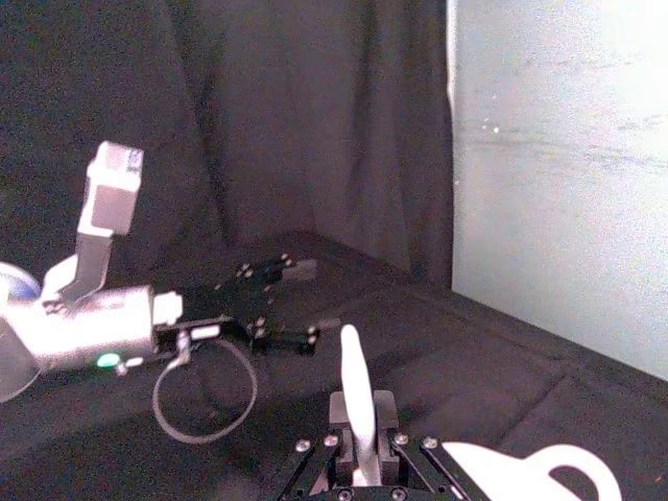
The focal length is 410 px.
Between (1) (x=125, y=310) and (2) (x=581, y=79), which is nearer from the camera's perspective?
(1) (x=125, y=310)

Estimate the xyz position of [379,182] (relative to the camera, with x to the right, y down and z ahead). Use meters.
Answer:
(0.098, -0.147, 0.874)

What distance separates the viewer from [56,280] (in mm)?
284

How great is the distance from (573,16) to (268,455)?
73.1 centimetres

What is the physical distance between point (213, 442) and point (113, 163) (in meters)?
0.263

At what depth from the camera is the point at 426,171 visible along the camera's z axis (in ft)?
2.800

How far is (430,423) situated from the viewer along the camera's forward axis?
0.372 m

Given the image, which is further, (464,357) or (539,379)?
(464,357)

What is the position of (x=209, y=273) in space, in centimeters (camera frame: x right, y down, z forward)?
(-21.6, 4.0, 71.6)

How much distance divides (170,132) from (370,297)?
43.1cm

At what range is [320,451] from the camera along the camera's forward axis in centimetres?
12.3

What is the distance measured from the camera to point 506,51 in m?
0.716

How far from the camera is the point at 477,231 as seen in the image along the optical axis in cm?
87.7

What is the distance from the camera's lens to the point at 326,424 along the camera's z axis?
38.2cm

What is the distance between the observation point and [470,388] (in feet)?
1.330

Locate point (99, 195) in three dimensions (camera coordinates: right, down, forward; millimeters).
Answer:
(-135, -32, 237)

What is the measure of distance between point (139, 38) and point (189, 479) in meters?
0.610

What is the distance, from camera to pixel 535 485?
0.243 m

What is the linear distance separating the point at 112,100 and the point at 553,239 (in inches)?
30.78

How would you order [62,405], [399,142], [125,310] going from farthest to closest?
[399,142] → [62,405] → [125,310]

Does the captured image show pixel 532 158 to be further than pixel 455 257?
No

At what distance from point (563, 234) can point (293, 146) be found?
523 millimetres

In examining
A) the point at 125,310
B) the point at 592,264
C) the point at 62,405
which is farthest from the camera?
the point at 592,264
